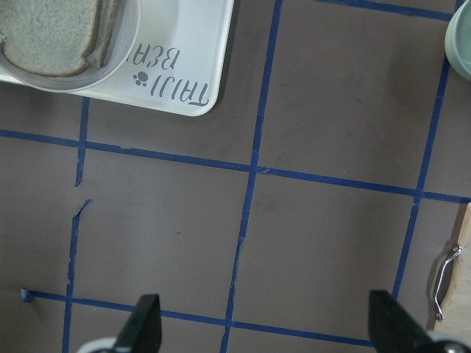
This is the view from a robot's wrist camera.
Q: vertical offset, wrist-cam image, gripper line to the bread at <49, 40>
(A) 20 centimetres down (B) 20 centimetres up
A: (B)
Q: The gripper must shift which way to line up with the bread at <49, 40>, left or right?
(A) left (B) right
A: (A)
